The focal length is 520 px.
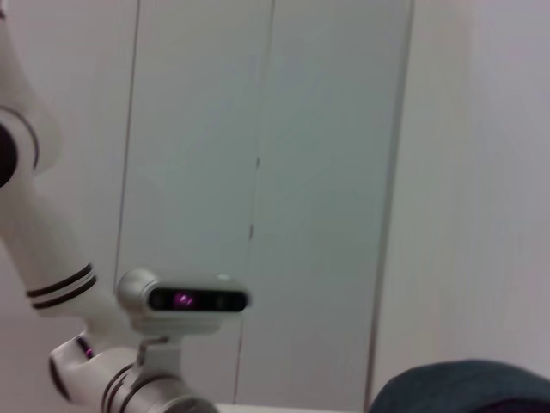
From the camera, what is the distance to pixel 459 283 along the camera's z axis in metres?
0.931

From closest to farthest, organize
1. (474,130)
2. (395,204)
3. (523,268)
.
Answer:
(523,268) → (474,130) → (395,204)

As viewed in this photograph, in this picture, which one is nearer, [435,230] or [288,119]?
[435,230]

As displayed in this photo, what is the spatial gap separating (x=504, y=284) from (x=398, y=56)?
728 mm

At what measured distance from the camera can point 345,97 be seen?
133.1 centimetres

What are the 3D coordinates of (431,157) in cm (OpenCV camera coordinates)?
(32.1, -11.0, 111.0)

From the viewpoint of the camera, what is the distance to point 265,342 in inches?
52.30

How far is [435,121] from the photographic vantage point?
3.629ft

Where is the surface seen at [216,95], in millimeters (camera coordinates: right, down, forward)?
(-164, -289, 1327)

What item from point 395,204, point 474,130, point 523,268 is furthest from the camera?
point 395,204

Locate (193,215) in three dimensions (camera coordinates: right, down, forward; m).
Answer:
(-0.222, 0.017, 1.325)

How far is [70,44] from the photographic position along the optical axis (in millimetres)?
1307

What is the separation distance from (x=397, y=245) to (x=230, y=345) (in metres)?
0.489

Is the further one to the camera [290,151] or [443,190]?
[290,151]

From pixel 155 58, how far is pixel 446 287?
0.888m

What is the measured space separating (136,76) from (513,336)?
3.396 feet

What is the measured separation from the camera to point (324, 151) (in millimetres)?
1333

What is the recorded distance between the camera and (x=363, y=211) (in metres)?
1.333

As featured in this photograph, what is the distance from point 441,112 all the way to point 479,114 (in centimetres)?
17.2

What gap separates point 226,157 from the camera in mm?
1329

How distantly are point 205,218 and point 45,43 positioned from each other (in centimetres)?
58.5

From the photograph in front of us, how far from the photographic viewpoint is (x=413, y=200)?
118.1 centimetres
